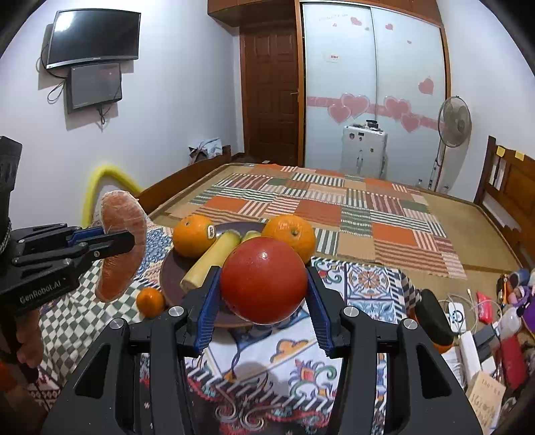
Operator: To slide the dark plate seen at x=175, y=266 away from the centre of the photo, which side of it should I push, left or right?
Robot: right
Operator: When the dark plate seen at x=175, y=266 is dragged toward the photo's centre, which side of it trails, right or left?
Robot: left
